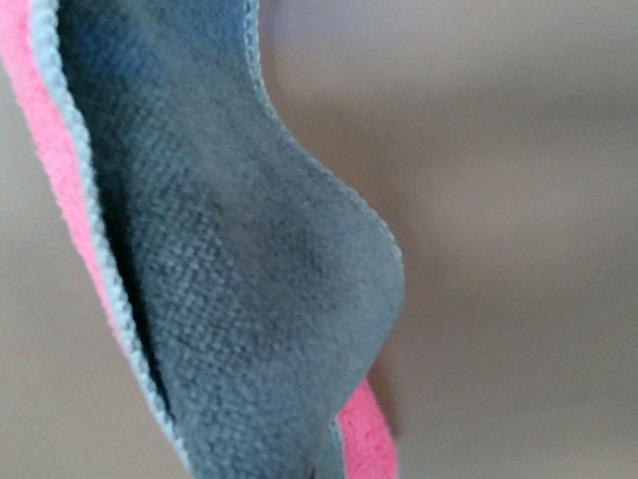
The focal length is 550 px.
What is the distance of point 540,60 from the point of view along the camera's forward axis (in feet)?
0.514

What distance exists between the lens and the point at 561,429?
193 mm

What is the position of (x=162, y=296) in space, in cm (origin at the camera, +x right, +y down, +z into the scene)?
(-3.2, 1.2, 11.1)

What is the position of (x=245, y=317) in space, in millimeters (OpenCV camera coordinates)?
(-15, 16, 112)

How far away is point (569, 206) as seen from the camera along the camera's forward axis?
0.553 feet

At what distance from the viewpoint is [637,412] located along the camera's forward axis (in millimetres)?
188

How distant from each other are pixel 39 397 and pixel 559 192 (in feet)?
0.664

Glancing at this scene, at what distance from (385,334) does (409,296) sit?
29mm

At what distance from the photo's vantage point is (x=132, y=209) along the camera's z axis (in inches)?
4.53

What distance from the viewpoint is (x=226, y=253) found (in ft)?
0.377

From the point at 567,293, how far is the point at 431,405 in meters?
0.061

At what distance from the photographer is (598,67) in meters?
0.156

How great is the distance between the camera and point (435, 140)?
0.545ft

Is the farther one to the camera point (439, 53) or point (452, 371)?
point (452, 371)

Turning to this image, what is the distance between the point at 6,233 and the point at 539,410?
0.197 m

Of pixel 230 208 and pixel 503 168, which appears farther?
pixel 503 168

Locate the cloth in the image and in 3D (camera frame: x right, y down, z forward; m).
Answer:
[206,273], at (-0.023, 0.007, 0.112)

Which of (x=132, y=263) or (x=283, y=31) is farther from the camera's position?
(x=283, y=31)
